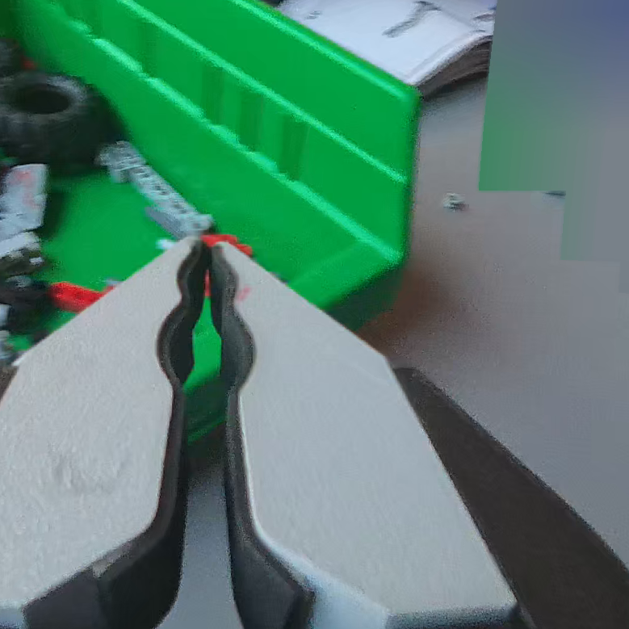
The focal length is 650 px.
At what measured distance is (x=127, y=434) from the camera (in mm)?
82

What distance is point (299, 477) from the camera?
79mm

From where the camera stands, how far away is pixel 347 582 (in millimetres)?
68

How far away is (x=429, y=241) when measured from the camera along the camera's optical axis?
31.0 cm

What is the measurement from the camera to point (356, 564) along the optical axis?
7.0 cm

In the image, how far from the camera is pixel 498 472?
0.084 m

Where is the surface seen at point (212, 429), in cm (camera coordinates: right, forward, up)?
(-3.3, 20.0, -3.6)

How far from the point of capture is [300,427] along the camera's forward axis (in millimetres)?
86

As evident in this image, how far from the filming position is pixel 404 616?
66 mm

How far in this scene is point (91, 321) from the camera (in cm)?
10.0
